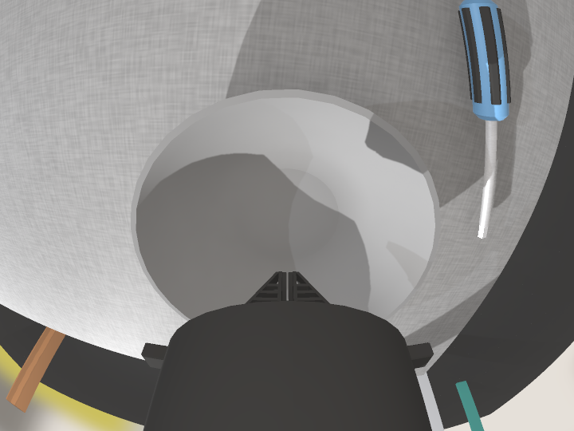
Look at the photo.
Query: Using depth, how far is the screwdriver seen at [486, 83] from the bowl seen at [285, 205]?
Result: 0.133 m.
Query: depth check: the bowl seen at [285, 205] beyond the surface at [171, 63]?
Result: Yes.
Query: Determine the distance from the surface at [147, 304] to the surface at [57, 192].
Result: 0.122 m.
